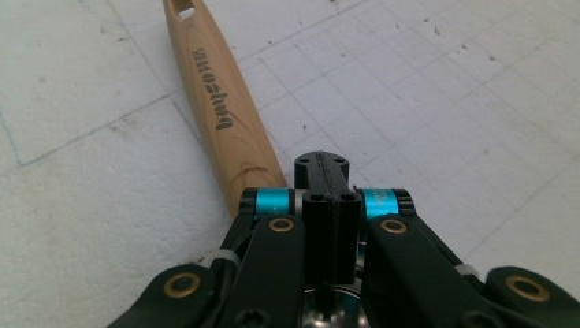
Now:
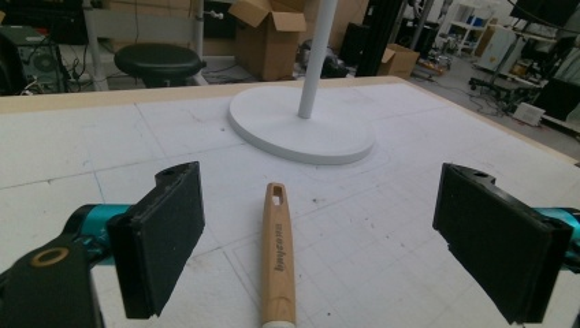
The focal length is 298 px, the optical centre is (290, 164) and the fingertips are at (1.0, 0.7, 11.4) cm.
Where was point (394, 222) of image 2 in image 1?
[478, 20]
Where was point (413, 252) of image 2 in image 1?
[513, 67]
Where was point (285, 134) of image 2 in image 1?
out of view
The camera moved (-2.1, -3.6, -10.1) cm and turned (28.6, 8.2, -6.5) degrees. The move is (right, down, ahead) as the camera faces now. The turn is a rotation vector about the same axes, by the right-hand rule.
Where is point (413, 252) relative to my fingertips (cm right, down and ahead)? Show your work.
In image 1: (513, 67)
Lens distortion: small
Corrected for the turn = (513, 67) rotated by (-28.6, -8.2, 6.5) degrees = (450, 242)
Parallax in x = 450 - 413 = 37 px
Pixels from centre = 450 - 290 = 160 px
Depth = (focal length * move right - pixels from centre * move ahead) / parallax = (298 * (-2.1) - 160 * (-10.1)) / 37 = (-625.8 - (-1616)) / 37 = 990.2 / 37 = 26.8 cm
Right of the camera = (x - centre x) * depth / focal length = (413 - 290) * 26.8 / 298 = 11.1 cm
Down from the camera = (y - centre y) * depth / focal length = (252 - 164) * 26.8 / 298 = 7.9 cm
From the fingertips = (right, down, depth) - fingertips = (11.1, 7.9, 26.8) - (1.0, 0.7, 11.4) = (10.1, 7.2, 15.4) cm
Would the fingertips close on that exact spot? no
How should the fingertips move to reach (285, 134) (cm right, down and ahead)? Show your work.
In image 1: out of view, so can't triangulate
Depth ~ 37.4 cm
Right of the camera = (x - centre x) * depth / focal length = (285 - 290) * 37.4 / 298 = -0.6 cm
Down from the camera = (y - centre y) * depth / focal length = (134 - 164) * 37.4 / 298 = -3.8 cm
From the fingertips = (right, down, depth) - fingertips = (-0.6, -3.8, 37.4) - (1.0, 0.7, 11.4) = (-1.6, -4.5, 26.0) cm
Would the fingertips close on that exact spot? no
